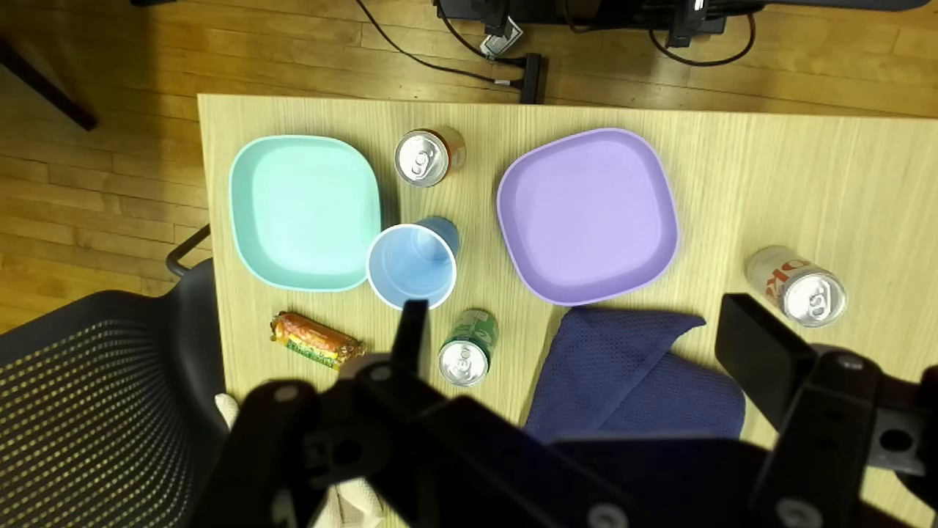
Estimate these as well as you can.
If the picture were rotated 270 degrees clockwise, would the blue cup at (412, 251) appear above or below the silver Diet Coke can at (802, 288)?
below

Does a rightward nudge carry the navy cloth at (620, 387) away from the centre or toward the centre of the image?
away from the centre

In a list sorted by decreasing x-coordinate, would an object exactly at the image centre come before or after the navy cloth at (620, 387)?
after

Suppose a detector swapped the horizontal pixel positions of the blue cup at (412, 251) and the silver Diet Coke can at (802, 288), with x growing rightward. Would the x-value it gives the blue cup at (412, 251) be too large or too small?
too large

